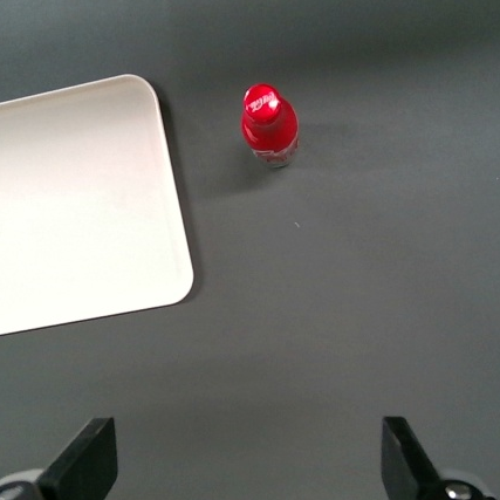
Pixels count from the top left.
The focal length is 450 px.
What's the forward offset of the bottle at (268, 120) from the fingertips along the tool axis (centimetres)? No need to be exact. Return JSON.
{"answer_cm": 22}
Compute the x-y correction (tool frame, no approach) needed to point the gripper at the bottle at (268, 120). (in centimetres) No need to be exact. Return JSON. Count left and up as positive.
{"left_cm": -1, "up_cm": 14}
